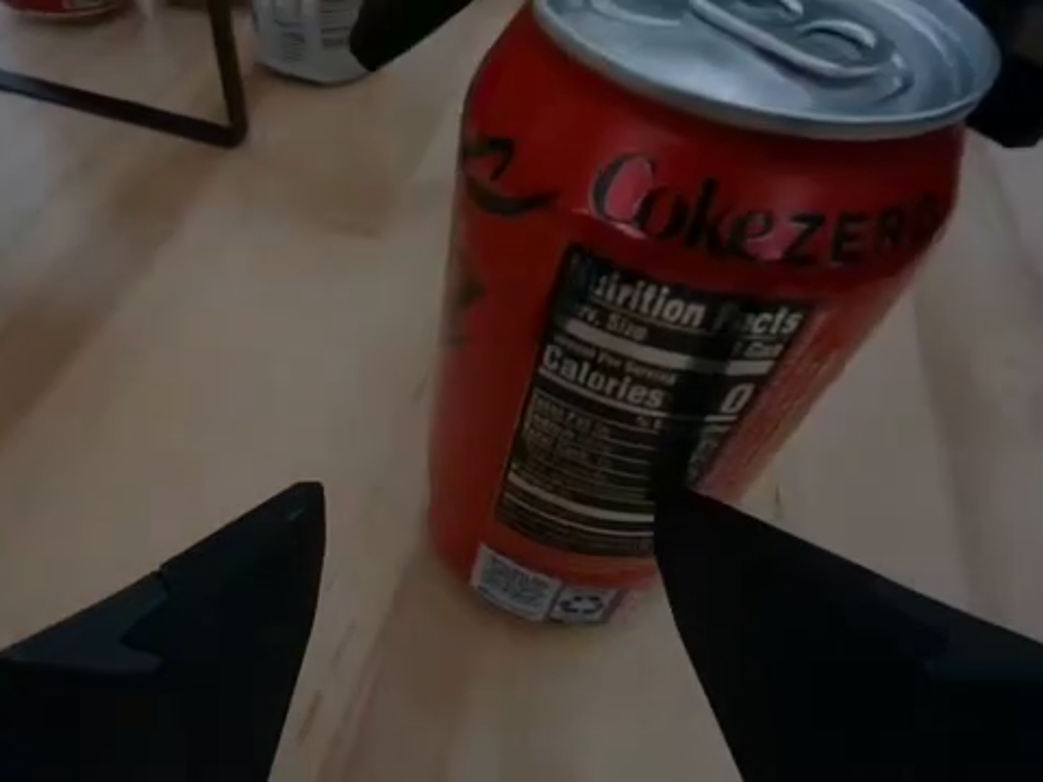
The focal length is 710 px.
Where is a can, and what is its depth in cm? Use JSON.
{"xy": [711, 155], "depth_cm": 7.0}
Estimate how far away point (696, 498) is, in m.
0.099
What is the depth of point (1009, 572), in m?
0.177
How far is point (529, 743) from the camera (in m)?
0.144
